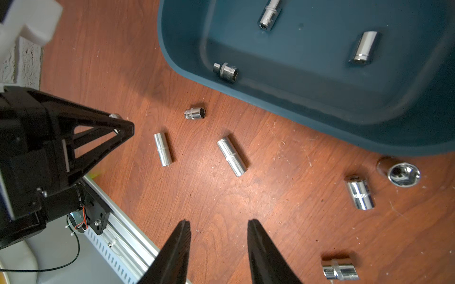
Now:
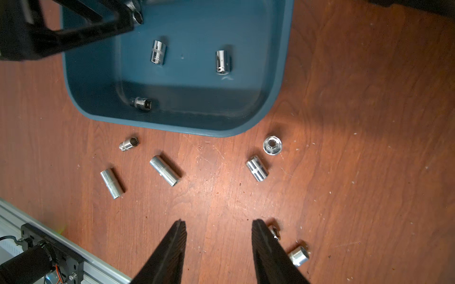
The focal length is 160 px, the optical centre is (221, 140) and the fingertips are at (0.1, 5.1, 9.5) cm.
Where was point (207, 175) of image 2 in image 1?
[281, 177]
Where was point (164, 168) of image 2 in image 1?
[233, 154]
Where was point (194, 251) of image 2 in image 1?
[236, 248]
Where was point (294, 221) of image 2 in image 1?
[381, 264]
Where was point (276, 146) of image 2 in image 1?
[401, 176]
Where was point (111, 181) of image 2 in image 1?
[162, 147]
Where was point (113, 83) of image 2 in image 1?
[198, 38]
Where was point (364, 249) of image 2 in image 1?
out of view
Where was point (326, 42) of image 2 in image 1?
out of view
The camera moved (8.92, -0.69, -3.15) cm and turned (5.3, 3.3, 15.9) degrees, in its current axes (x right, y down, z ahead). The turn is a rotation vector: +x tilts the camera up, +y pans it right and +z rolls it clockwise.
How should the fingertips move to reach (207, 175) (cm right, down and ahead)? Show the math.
Same point in image 1: (281, 177)
Lens distortion: small
Without the rotation = (281, 177) rotated by (-5.3, -3.3, -15.9) degrees = (282, 175)
Parallax in x = 282 - 207 = 75 px
Pixels from centre = 282 - 221 = 61 px
Depth = (focal length × move right - pixels from centre × move ahead) / parallax = (160 × 8.92 - 61 × (-3.15)) / 75 = (1427.2 - (-192.15)) / 75 = 1619.35 / 75 = 21.6 cm
Right of the camera ≈ -1.9 cm
Down from the camera ≈ 4.5 cm
From the fingertips = (right, down, depth) - fingertips = (-1.9, 4.5, 21.6) - (0.1, 5.1, 9.5) = (-2.0, -0.6, 12.1) cm
Between the fingers? no
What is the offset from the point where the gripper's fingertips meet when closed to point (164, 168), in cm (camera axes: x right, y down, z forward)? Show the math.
Same point in image 1: (233, 154)
Lens distortion: small
Without the rotation = (233, 154) rotated by (-5.3, -3.3, -15.9) degrees = (229, 166)
Parallax in x = 229 - 164 = 65 px
Pixels from centre = 229 - 221 = 8 px
Depth = (focal length × move right - pixels from centre × move ahead) / parallax = (160 × 8.92 - 8 × (-3.15)) / 65 = (1427.2 - (-25.2)) / 65 = 1452.4 / 65 = 22.3 cm
Right of the camera ≈ -8.0 cm
Down from the camera ≈ 3.7 cm
From the fingertips = (right, down, depth) - fingertips = (-8.0, 3.7, 22.3) - (0.1, 5.1, 9.5) = (-8.1, -1.4, 12.8) cm
Between the fingers? no
